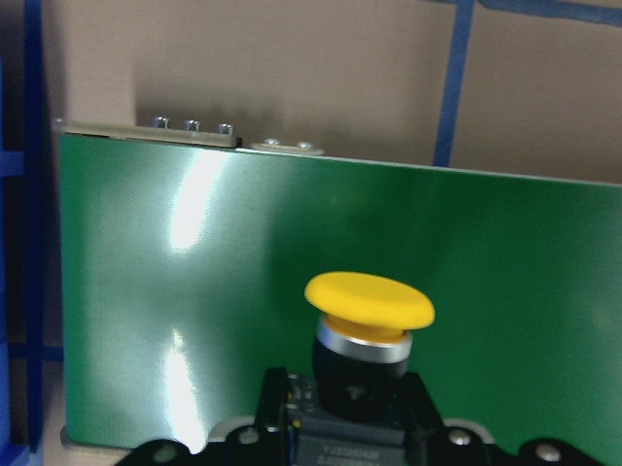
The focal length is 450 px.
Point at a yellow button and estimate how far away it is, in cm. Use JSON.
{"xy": [367, 300], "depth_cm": 14.3}
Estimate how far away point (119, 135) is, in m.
0.195
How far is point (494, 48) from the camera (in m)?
0.259
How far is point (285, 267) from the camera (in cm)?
21.0
